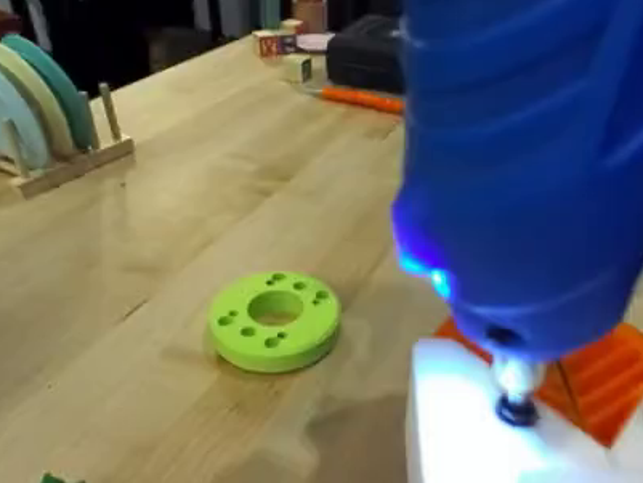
How much distance separates the camera from the spot at (58, 236)?

The spot at (58, 236) sits about 516 mm away.

What's the z-distance of the spot at (222, 430) from the camera?

The camera is 344 mm from the spot at (222, 430).

What distance is the spot at (16, 400) from the camera at?

368 mm.

